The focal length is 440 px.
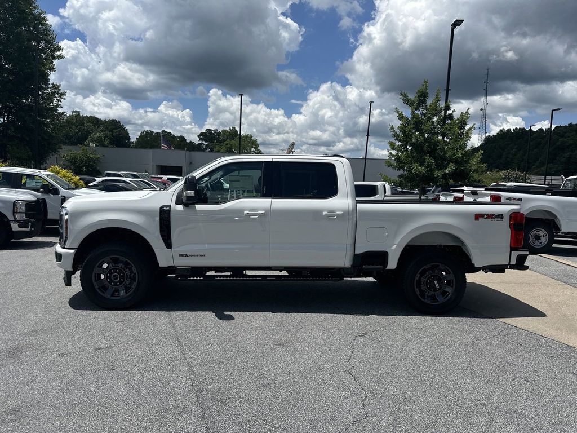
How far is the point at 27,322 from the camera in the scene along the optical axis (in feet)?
17.0

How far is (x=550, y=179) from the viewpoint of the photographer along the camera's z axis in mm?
54344

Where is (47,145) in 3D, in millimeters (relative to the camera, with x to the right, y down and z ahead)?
(-16309, -4815, 29891)

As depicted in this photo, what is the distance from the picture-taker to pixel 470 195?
8258 mm

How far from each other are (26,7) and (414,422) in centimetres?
3304

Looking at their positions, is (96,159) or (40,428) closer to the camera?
(40,428)

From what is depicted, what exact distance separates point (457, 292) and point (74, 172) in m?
43.0

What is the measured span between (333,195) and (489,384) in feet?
9.24

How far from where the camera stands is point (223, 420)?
321 cm

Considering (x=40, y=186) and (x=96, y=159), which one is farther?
(x=96, y=159)

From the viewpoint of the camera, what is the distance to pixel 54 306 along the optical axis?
5.85m

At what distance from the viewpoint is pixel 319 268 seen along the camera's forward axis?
18.9 feet

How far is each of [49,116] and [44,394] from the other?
3038 centimetres

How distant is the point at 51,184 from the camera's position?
12.3 m

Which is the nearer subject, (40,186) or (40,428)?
(40,428)

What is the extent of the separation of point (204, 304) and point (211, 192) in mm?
1571

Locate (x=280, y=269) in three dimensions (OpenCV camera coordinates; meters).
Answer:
(-0.11, 0.70, 5.81)

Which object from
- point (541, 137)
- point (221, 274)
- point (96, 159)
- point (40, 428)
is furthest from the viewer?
point (541, 137)

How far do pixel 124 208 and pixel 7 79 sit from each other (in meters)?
27.1

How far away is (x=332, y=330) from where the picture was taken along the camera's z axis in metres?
5.17

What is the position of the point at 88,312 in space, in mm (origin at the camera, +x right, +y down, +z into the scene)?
(-2536, 1216, 5602)

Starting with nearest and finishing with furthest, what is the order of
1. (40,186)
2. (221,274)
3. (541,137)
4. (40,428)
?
(40,428)
(221,274)
(40,186)
(541,137)

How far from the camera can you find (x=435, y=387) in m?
3.77
